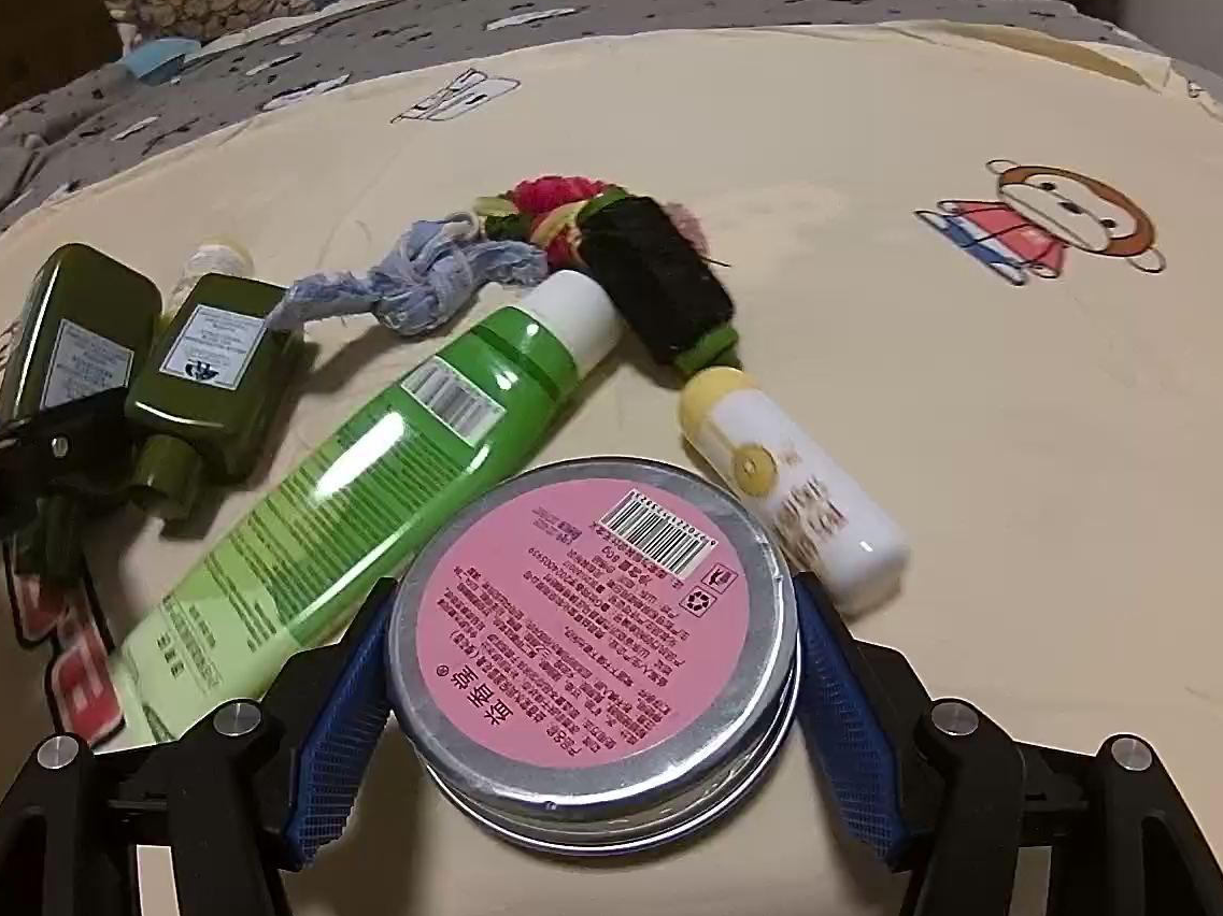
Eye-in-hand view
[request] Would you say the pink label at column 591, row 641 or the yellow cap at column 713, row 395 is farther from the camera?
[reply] The yellow cap
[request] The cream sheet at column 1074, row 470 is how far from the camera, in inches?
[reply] 5.1 in
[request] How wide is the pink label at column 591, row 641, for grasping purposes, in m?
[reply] 0.051 m
